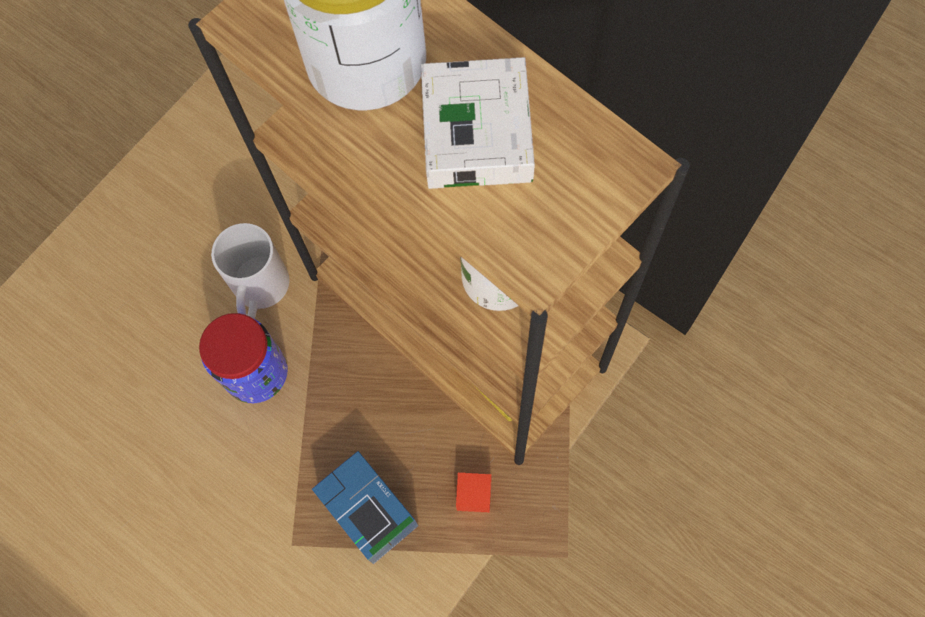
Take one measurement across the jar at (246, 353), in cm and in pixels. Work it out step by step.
True span ≈ 7.9 cm
Edges: (218, 382), (268, 333)
Span in the image = √((268 − 218)² + (382 − 333)²) = 70 px
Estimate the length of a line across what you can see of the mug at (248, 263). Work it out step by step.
True span ≈ 11.0 cm
Edges: (230, 226), (269, 305)
Span in the image = √((269 − 230)² + (305 − 226)²) = 88 px
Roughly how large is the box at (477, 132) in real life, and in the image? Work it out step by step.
True span ≈ 8.9 cm
Edges: (473, 61), (481, 185)
Span in the image = √((481 − 473)² + (185 − 61)²) = 124 px
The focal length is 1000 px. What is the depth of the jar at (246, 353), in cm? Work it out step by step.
Distance = focal length × true span / span in the image = 1000 × 7.9 / 70 = 112.9 cm
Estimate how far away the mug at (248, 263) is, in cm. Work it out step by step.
Distance = focal length × true span / span in the image = 1000 × 11.0 / 88 = 125.0 cm
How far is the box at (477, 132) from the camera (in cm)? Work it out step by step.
Distance = focal length × true span / span in the image = 1000 × 8.9 / 124 = 71.8 cm
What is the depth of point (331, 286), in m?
1.25
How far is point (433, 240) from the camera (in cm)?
88.2
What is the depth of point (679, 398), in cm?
206.8
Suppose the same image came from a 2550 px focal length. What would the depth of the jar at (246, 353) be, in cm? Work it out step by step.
Distance = focal length × true span / span in the image = 2550 × 7.9 / 70 = 287.8 cm
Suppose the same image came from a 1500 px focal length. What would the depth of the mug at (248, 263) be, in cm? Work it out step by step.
Distance = focal length × true span / span in the image = 1500 × 11.0 / 88 = 187.5 cm
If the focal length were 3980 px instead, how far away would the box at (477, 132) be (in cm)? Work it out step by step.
Distance = focal length × true span / span in the image = 3980 × 8.9 / 124 = 285.7 cm
